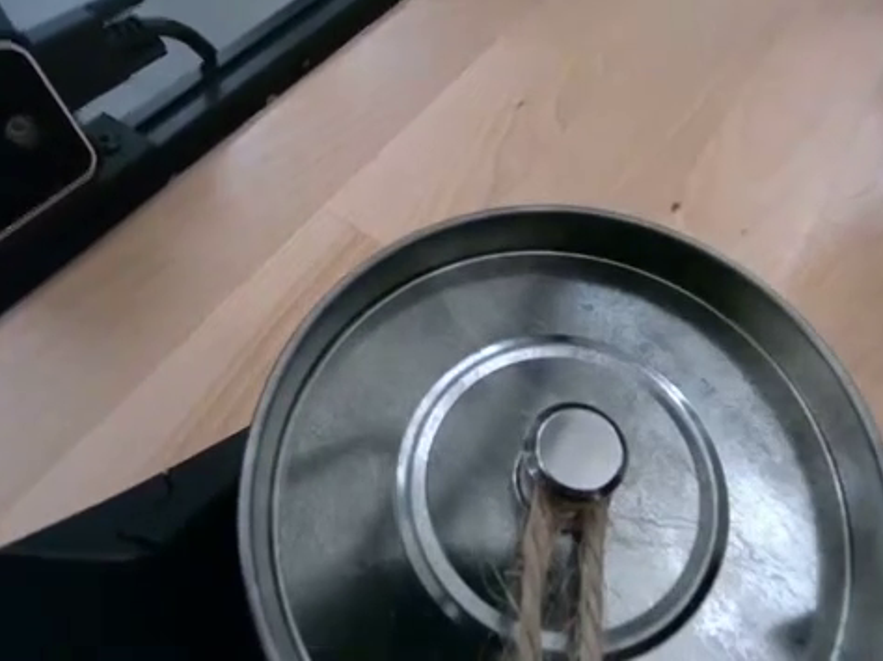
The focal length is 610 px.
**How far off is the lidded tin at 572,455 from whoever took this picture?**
Somewhere near 2.9 in.

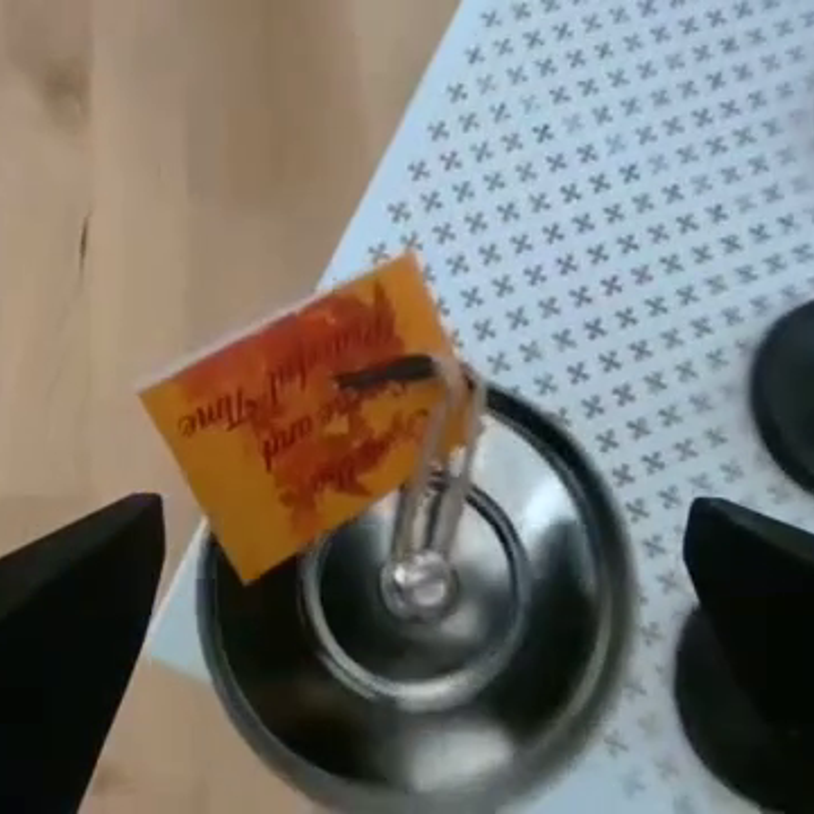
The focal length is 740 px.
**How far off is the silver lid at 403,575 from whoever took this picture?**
Somewhere near 7.9 in.

